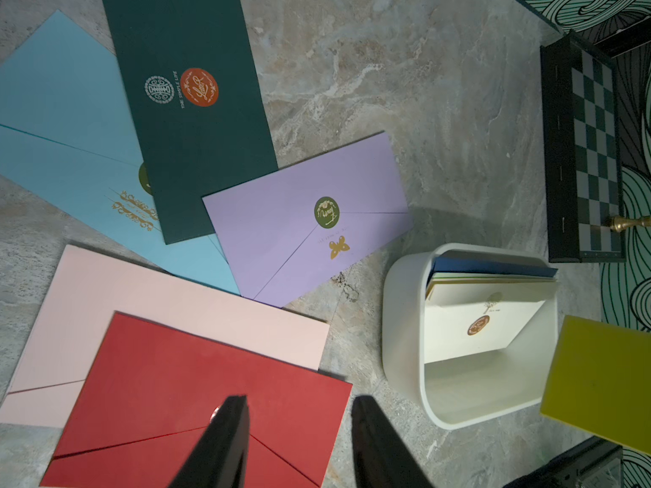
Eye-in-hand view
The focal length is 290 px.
Prompt: left or right for the light blue envelope at 43,123
Tell me briefly.
Response: Confirmed: left.

Prompt: How far left or right should I steer the arm to line up with the paper at 300,222 in metres? Tell me briefly.
Response: Around 0.001 m to the right.

Prompt: Find the offset of the dark green envelope at 178,31 from the fingertip point, expressed in the gripper frame. Report lengths in metres. Tell me briefly.
Response: Go 0.098 m to the left, 0.129 m up and 0.220 m forward.

Prompt: How far away along the pointing direction is the cream envelope at 99,285 from the gripper fingertips in metres? Tell me briefly.
Response: About 0.108 m, forward only.

